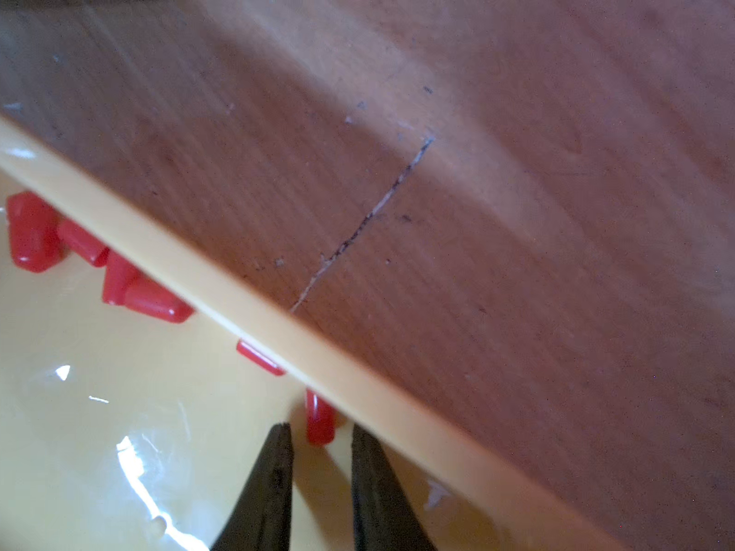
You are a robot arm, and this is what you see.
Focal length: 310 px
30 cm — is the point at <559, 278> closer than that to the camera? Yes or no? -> Yes.
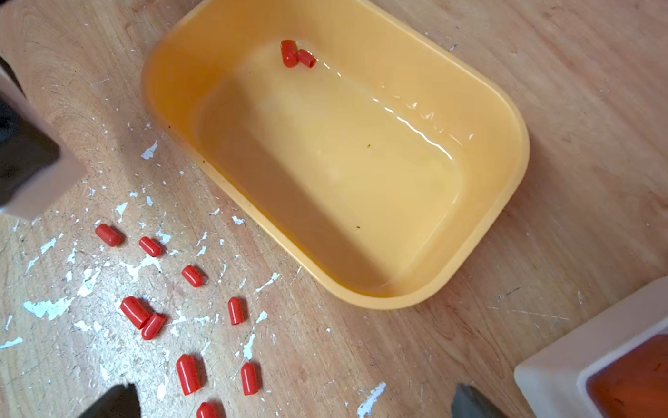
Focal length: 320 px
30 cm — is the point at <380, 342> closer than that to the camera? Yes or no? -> Yes.
